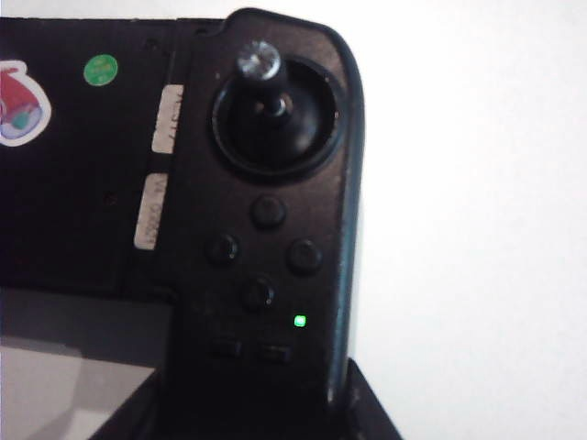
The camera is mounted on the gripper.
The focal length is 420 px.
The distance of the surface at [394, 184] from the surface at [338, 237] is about 4.9 cm.
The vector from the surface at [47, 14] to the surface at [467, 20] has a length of 15.2 cm.
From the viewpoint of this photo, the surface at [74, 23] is 12.6 cm away.
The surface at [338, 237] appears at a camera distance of 9.5 cm.
